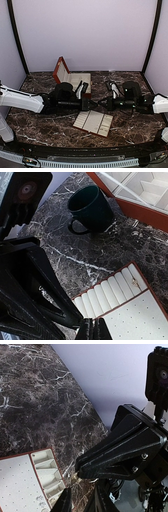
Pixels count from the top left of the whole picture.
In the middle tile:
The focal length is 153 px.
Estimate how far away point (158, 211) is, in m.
0.247
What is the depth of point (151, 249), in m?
0.282
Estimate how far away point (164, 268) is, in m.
0.250
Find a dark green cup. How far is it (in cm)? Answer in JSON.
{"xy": [88, 207], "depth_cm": 31.2}
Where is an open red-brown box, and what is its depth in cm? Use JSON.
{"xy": [155, 220], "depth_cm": 27.6}
